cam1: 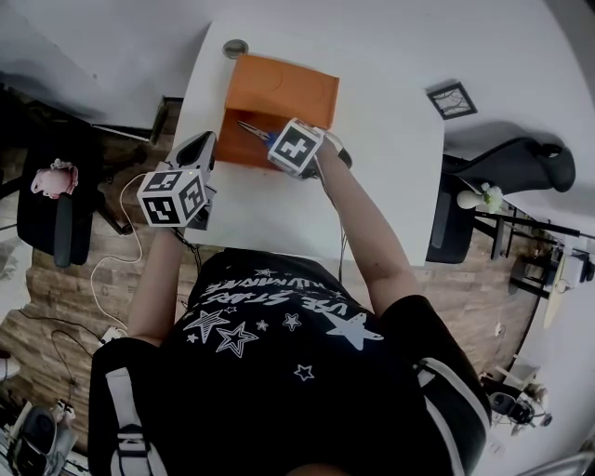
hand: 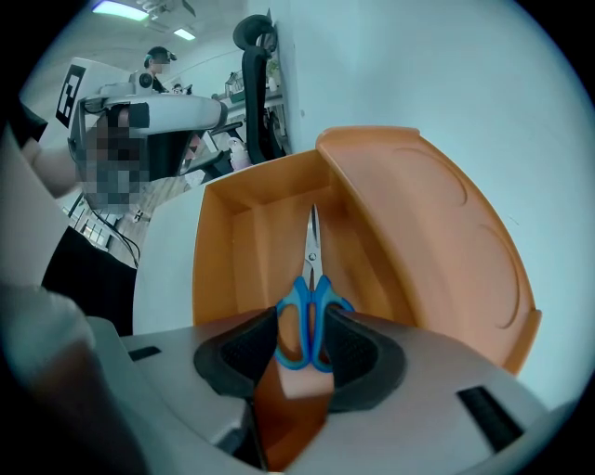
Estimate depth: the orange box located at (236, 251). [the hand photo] 16.7 centimetres.
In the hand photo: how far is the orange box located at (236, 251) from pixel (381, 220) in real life 16.0 centimetres.
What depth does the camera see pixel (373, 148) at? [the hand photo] 13.6 centimetres.
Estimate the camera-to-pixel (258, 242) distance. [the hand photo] 16.9 centimetres.
